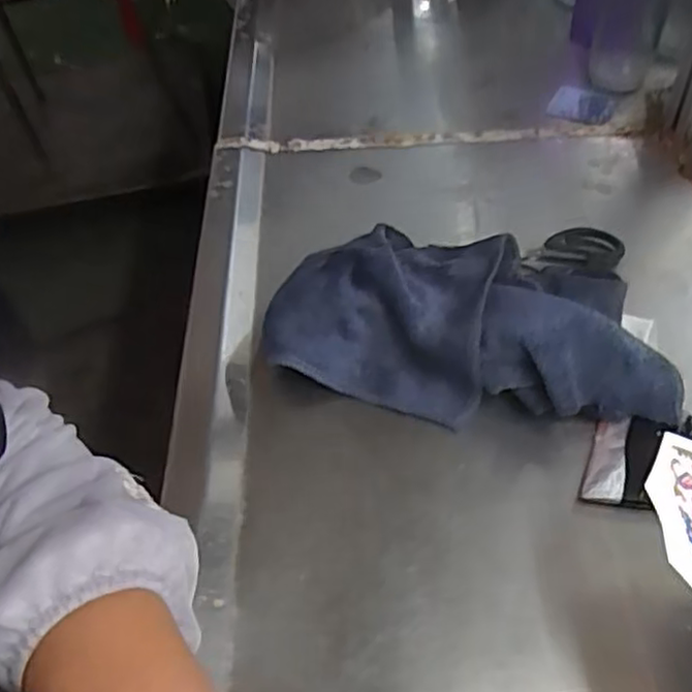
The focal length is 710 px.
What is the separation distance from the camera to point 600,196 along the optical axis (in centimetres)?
56.0

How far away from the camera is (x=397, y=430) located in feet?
1.377

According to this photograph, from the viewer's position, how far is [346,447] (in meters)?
0.412

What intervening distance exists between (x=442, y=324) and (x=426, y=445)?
0.071m

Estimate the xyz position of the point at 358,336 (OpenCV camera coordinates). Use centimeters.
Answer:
(0.8, -0.6, 44.1)

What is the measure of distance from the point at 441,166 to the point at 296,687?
404mm

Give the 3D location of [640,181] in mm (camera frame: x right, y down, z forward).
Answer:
(235, -131, 572)

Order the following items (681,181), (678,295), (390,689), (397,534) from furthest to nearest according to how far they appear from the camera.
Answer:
(681,181) → (678,295) → (397,534) → (390,689)

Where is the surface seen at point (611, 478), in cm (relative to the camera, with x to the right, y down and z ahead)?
(14.3, 7.1, 38.5)

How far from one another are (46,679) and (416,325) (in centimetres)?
25.6

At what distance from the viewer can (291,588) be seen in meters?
0.357

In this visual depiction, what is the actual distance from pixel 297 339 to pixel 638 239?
0.272 metres

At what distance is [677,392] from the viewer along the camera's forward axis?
0.403 m

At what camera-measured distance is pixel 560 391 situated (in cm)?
38.3

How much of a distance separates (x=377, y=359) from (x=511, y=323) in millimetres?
91

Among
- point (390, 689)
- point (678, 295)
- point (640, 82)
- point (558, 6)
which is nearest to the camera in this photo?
point (390, 689)

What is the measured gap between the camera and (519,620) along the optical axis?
1.138 feet

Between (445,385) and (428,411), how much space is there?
0.019m

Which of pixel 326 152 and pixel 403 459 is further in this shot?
pixel 326 152

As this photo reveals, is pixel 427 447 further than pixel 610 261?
No

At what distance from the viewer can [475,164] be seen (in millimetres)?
580

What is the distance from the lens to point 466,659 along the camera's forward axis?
1.095ft

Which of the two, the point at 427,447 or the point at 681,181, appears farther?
the point at 681,181
